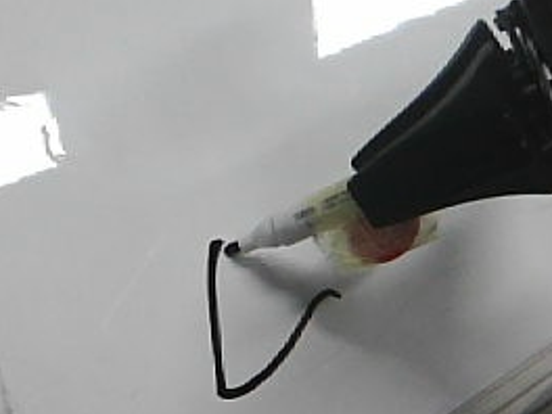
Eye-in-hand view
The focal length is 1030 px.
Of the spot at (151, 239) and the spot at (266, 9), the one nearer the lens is the spot at (151, 239).
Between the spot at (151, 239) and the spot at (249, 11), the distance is 14 cm.
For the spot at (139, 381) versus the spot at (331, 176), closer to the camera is the spot at (139, 381).
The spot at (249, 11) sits 48 cm from the camera.
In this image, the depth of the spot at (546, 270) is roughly 49 cm.
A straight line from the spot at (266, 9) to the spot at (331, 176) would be 9 cm long.
